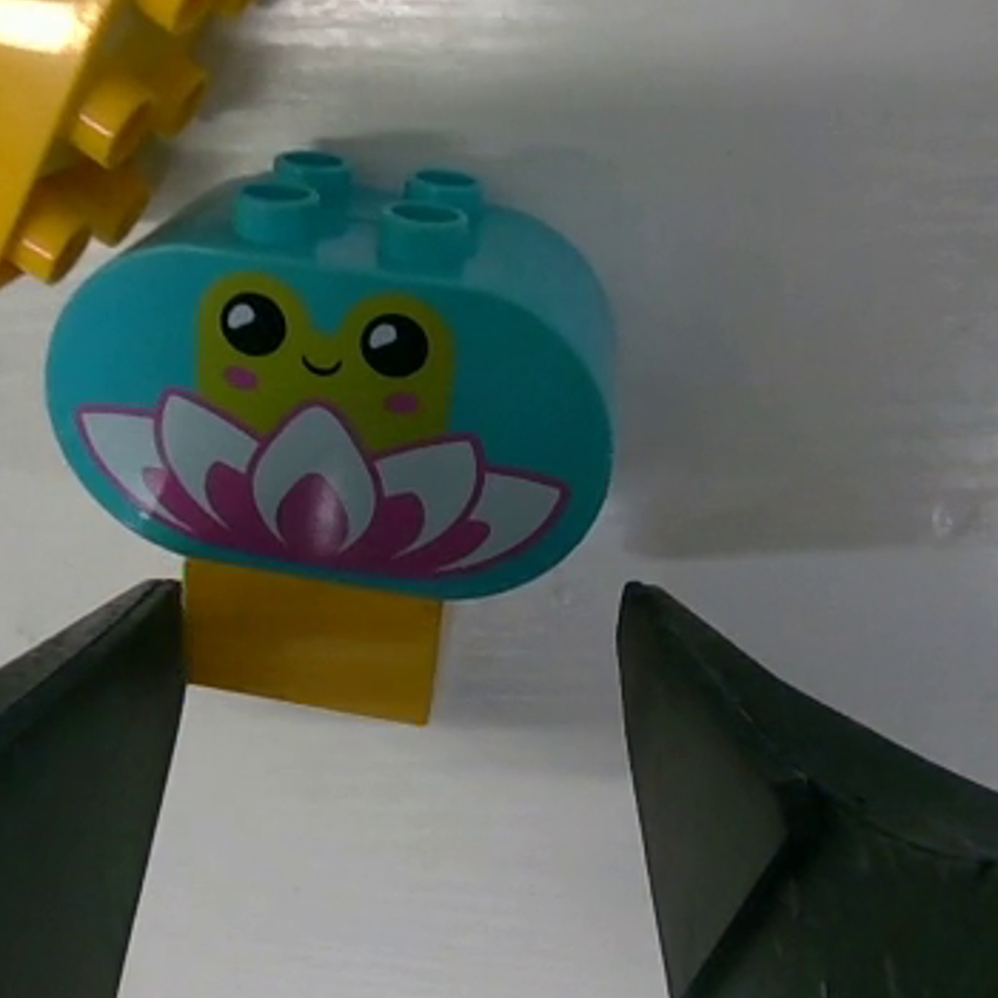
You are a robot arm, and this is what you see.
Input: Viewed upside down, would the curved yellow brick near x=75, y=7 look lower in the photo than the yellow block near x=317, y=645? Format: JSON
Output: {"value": "yes"}
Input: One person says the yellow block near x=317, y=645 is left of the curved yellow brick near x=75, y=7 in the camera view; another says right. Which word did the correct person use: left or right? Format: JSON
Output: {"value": "right"}
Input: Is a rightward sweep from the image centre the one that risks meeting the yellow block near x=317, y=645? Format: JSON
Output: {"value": "no"}
